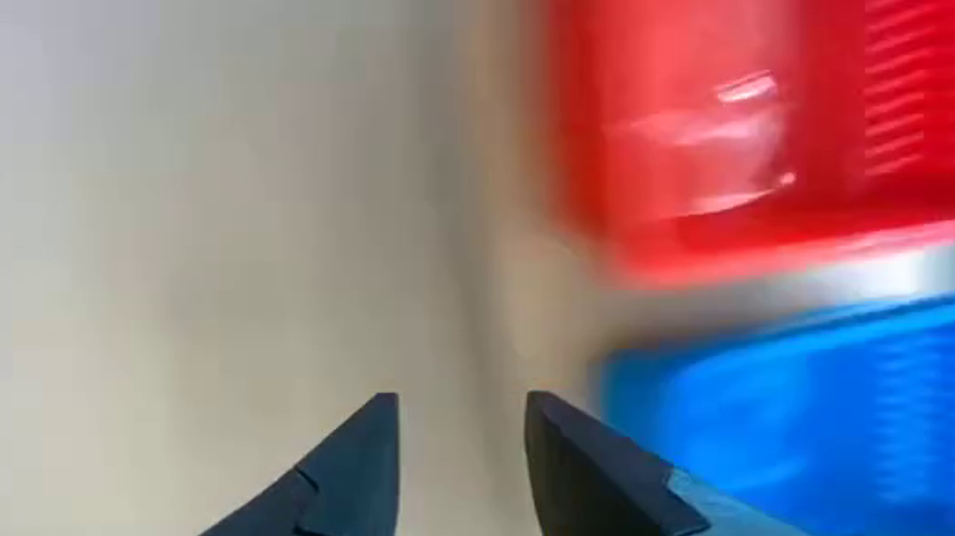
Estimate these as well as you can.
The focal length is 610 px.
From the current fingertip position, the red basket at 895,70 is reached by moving 187 mm right, 70 mm up and 177 mm forward.
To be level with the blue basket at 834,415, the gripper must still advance 165 mm.
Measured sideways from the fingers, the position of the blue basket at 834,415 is 191 mm right.
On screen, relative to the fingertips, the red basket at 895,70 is higher.
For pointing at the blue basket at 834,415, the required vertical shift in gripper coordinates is down.
